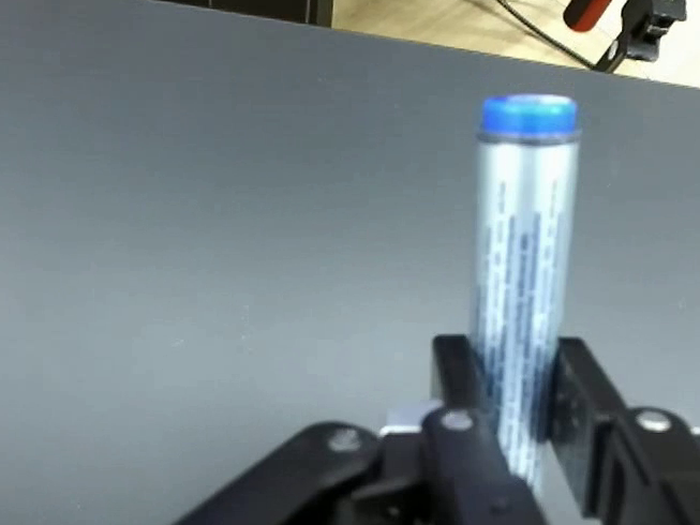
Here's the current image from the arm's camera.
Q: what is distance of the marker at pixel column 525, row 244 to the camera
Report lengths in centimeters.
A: Approximately 15.1 centimetres
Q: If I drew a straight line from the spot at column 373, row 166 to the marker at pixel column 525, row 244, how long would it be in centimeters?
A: Approximately 25.3 centimetres
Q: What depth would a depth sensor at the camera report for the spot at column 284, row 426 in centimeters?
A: Approximately 35.7 centimetres
